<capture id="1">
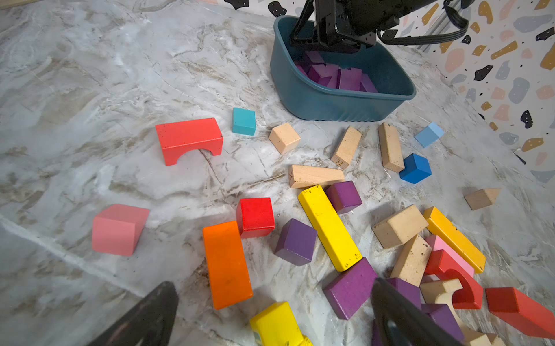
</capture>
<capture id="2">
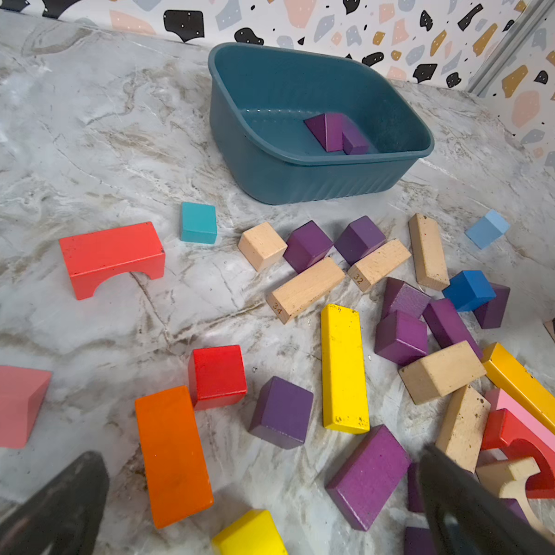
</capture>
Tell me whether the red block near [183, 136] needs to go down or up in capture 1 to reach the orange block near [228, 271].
down
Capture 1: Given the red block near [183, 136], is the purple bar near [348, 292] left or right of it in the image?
right
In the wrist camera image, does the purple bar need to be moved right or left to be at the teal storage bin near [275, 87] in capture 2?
left
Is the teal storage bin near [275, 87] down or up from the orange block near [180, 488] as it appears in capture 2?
up
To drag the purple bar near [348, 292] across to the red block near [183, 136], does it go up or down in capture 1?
up
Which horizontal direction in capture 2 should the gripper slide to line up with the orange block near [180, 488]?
left
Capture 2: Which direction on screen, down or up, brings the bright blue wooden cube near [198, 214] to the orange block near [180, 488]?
down
